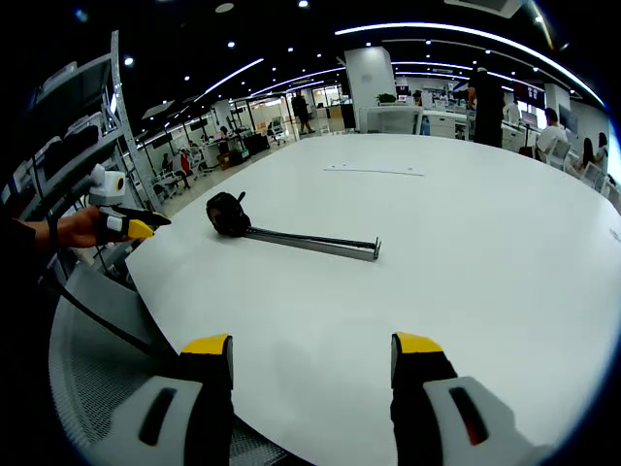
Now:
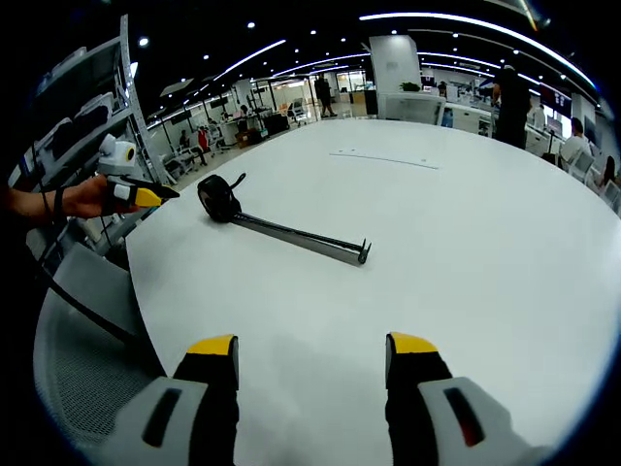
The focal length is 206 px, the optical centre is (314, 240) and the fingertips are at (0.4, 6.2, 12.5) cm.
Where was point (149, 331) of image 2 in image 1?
[170, 347]
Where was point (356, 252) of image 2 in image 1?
[370, 250]
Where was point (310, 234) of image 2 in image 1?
[323, 238]
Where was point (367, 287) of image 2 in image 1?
[378, 286]
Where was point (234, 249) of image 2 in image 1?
[244, 260]
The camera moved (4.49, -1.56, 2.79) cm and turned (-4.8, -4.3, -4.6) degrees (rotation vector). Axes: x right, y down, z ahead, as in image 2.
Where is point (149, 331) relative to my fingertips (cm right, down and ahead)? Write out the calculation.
Same point in image 1: (170, 347)
Lens distortion: too large to triangulate
Depth by eye ~ 19.9 cm
Right of the camera ~ -23.2 cm
Down from the camera ~ 12.9 cm
Offset = (right, down, depth) - fingertips = (-23.2, 12.9, 19.9) - (0.4, 6.2, 12.5) = (-23.6, 6.7, 7.4) cm
Is that point where the fingertips would close? no
